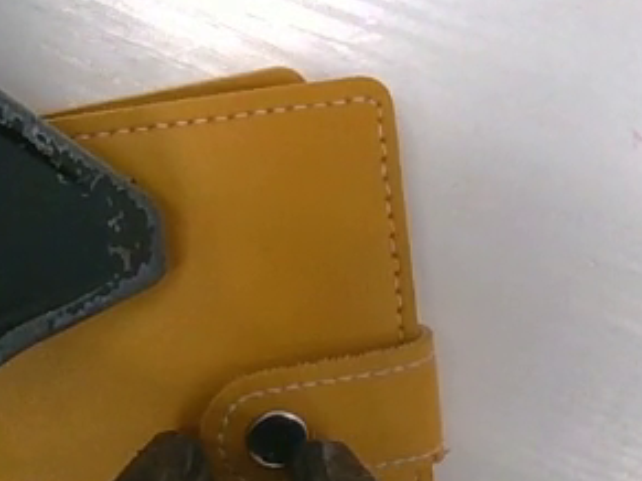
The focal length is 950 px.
- does the spot at (x=87, y=464) exceed 30 centimetres in distance from the camera
Reply YES or NO.
= NO.
- Which is farther from the spot the photo was taken from, the spot at (x=365, y=473) or the spot at (x=479, y=329)?
= spot at (x=479, y=329)
- Say the depth of the spot at (x=420, y=252). Measure in cm. Just the number.
= 16.6
- Estimate, in the real 3D scene, the distance from the spot at (x=338, y=36) to the spot at (x=365, y=473). Measure in cm. Just the number.
= 7.4
- Say the depth of the spot at (x=338, y=36). Measure in cm. Just the number.
= 16.0
